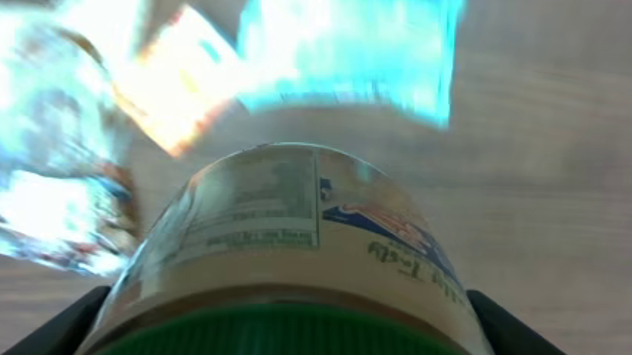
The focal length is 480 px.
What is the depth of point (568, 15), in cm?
28.8
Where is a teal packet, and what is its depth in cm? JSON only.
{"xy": [344, 37], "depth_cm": 29.7}
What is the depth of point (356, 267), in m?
0.07
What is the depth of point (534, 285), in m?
0.32
